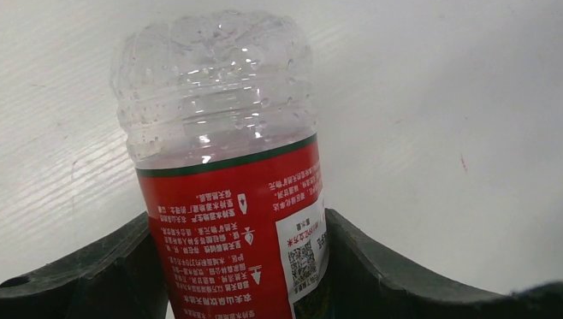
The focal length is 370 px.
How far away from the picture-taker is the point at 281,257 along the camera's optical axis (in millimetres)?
97

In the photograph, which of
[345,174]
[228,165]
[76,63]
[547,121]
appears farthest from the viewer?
[547,121]

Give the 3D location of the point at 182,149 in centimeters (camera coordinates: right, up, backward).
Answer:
(-2.5, 0.3, -9.3)

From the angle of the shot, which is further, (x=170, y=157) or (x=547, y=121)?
(x=547, y=121)

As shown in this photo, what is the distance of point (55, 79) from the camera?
0.734ft

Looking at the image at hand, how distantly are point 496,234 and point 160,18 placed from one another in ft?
1.006

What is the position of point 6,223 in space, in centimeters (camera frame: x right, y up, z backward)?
(-17.2, -4.0, -21.9)

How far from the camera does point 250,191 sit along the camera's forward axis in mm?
93

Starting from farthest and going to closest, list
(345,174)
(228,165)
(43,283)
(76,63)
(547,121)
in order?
(547,121) → (345,174) → (76,63) → (228,165) → (43,283)

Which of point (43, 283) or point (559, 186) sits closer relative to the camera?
point (43, 283)

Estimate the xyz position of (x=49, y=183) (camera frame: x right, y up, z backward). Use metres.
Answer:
(-0.147, -0.015, -0.225)

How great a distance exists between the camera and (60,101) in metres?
0.225

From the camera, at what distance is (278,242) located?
0.097 metres

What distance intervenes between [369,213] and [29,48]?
25.3 centimetres

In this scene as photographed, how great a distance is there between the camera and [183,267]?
0.097 meters

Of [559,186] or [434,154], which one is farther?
[559,186]

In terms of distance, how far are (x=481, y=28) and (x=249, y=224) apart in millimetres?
288

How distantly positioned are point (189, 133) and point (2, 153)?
0.194 metres

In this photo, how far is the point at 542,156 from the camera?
319mm

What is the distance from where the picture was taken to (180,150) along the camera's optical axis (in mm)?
93

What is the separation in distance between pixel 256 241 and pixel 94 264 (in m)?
0.039

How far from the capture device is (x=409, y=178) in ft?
0.946
